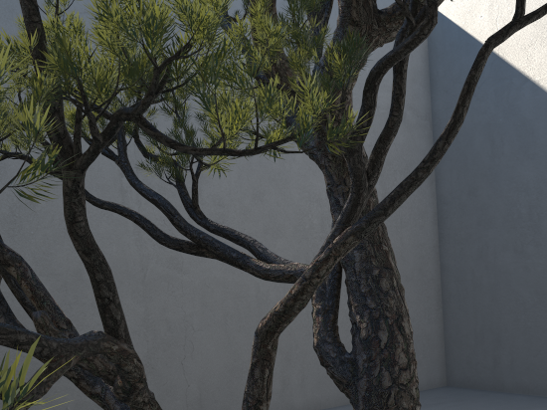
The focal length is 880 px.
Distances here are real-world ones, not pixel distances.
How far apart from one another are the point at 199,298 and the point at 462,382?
2094 millimetres

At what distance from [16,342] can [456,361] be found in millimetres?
5332

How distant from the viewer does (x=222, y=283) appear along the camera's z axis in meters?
5.17

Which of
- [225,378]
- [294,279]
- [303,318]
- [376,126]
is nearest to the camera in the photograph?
[294,279]

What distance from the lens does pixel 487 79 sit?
583cm

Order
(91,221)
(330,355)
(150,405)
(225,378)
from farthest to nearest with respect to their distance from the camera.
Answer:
(225,378)
(91,221)
(330,355)
(150,405)

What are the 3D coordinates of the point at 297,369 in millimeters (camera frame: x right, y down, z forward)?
(151, 1021, 5419)

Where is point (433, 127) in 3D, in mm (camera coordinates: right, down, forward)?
(1140, -551, 6248)

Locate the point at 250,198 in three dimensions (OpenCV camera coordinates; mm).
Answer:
(-138, -38, 5330)

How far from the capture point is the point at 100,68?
108cm

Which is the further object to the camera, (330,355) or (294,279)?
(294,279)

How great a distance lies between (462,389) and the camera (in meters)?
5.93

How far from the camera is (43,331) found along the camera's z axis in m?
1.46

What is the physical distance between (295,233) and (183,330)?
3.21ft

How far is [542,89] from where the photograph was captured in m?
5.45

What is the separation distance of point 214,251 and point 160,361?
278cm

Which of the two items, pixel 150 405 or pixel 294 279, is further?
pixel 294 279

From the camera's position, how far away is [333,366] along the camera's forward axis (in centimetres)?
198

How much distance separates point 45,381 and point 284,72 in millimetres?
1008

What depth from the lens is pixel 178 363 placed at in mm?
4962

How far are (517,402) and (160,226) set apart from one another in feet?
7.92

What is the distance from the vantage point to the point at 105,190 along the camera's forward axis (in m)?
4.81

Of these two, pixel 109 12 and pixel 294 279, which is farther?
pixel 294 279
